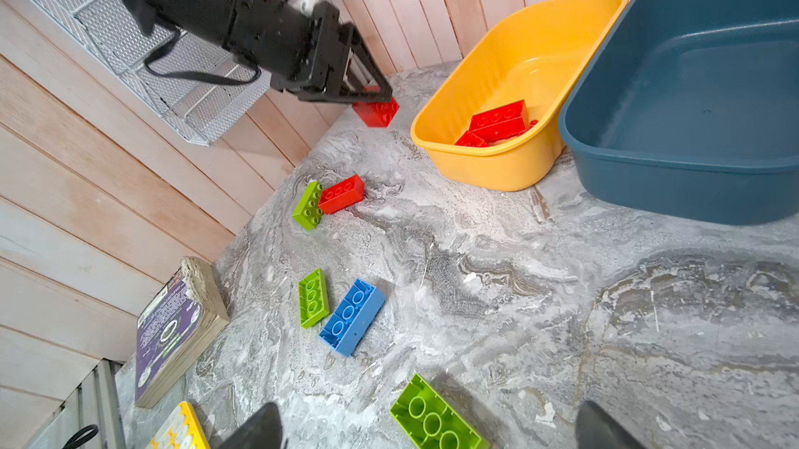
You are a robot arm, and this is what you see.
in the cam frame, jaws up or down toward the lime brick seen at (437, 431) down
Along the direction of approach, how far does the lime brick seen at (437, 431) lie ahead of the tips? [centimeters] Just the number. 7.6
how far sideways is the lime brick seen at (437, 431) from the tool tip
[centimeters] 0.3 right
